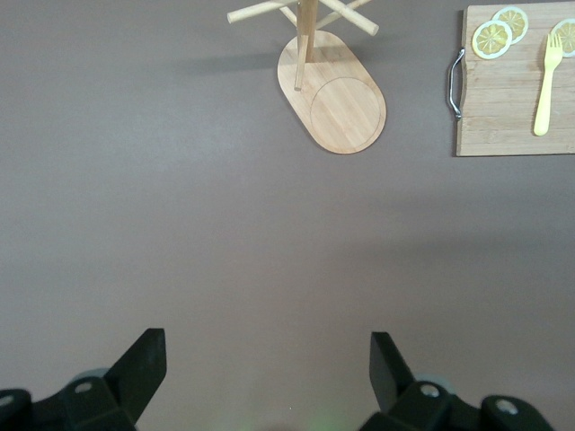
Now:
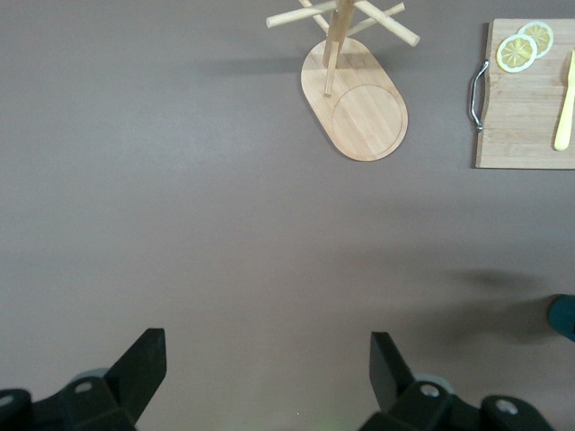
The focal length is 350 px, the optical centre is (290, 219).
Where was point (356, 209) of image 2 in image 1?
[338, 202]
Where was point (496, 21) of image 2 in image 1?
[470, 7]
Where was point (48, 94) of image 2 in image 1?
[27, 100]
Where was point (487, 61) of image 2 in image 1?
[463, 49]
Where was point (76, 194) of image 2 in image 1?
[61, 198]
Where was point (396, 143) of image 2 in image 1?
[376, 134]
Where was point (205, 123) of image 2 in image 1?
[184, 122]
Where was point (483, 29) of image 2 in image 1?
[458, 16]
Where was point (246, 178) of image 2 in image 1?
[228, 175]
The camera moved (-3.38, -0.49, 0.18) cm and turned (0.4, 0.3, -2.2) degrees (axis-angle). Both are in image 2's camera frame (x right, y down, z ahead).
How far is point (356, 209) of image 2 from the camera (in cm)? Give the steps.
Match in image 1: (338, 202)
Lens distortion: small
Without the rotation = (338, 202) rotated by (-0.4, -0.3, 2.2) degrees = (337, 206)
Disparity in x = 337 - 356 = -19 px
Pixels from centre = 337 - 290 = 47 px
Depth = (focal length * move right - pixels from centre * move ahead) / disparity = (350 * (-3.38) - 47 * 0.18) / (-19) = (-1183 - 8.46) / (-19) = -1191.46 / (-19) = 62.7 cm
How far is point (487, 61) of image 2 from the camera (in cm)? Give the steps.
Match in image 1: (463, 49)
Lens distortion: small
Without the rotation = (463, 49) rotated by (-0.4, -0.3, 2.2) degrees = (466, 59)
Disparity in x = 466 - 487 = -21 px
Pixels from centre = 466 - 290 = 176 px
Depth = (focal length * move right - pixels from centre * move ahead) / disparity = (350 * (-3.38) - 176 * 0.18) / (-21) = (-1183 - 31.68) / (-21) = -1214.68 / (-21) = 57.8 cm
